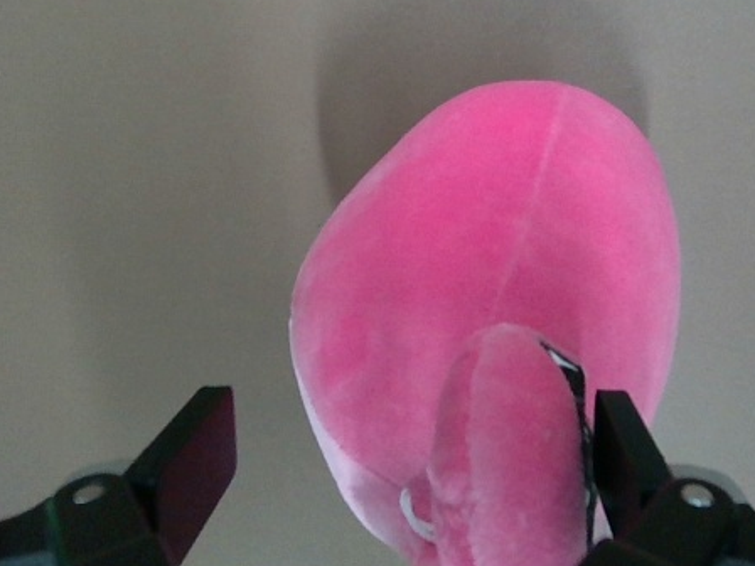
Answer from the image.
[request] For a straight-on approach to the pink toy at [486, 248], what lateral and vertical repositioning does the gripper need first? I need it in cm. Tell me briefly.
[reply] Shift 1.8 centimetres right and 4.5 centimetres up.
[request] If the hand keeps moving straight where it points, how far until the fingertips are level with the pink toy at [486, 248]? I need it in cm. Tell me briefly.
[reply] Around 1.3 centimetres to go.
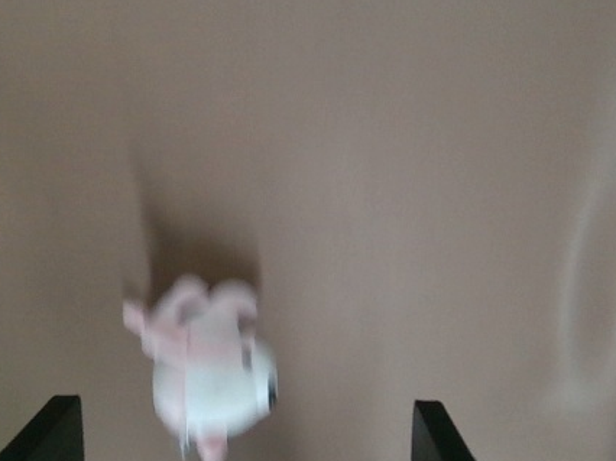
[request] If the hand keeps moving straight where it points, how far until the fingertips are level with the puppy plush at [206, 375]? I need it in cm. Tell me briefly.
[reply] Around 31.4 centimetres to go.
